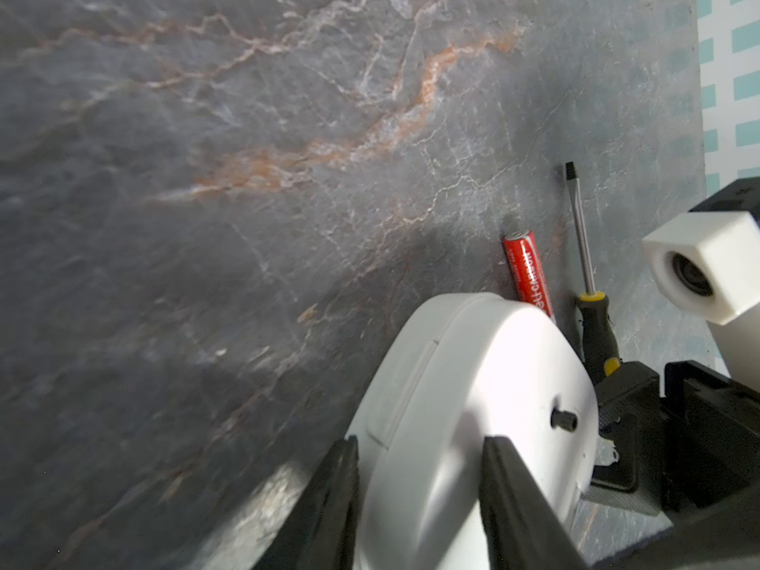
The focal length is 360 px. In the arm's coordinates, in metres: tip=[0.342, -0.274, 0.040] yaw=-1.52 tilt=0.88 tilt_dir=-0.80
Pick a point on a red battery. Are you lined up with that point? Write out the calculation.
Red battery: pixel (519, 244)
Where the gripper would land, going straight down: (415, 461)
Offset right in the picture: about 0.077 m
Offset up in the picture: about 0.060 m
Picture right, in the arm's axes = (cos(yaw), sin(yaw)) = (cos(-1.52), sin(-1.52)) = (0.051, -0.999)
Picture up, in the arm's axes = (-sin(yaw), cos(yaw)) = (0.999, 0.051)
Move = offset right * picture right + offset up * picture up = 0.077 * (0.051, -0.999) + 0.060 * (0.999, 0.051) = (0.064, -0.074) m
New position = tip + move = (0.342, -0.274) + (0.064, -0.074) = (0.406, -0.348) m
Distance to move = sqrt(0.064^2 + (-0.074)^2) = 0.098 m
Lined up (within 0.02 m)? 0.098 >= 0.02, so no
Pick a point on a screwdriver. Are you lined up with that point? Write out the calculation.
Screwdriver: pixel (601, 358)
Where the gripper would land, going straight down: (415, 461)
Offset right in the picture: about 0.154 m
Offset up in the picture: about 0.003 m
Picture right, in the arm's axes = (cos(yaw), sin(yaw)) = (cos(-1.52), sin(-1.52)) = (0.051, -0.999)
Picture up, in the arm's axes = (-sin(yaw), cos(yaw)) = (0.999, 0.051)
Move = offset right * picture right + offset up * picture up = 0.154 * (0.051, -0.999) + 0.003 * (0.999, 0.051) = (0.011, -0.154) m
New position = tip + move = (0.342, -0.274) + (0.011, -0.154) = (0.353, -0.428) m
Distance to move = sqrt(0.011^2 + (-0.154)^2) = 0.154 m
Lined up (within 0.02 m)? 0.154 >= 0.02, so no
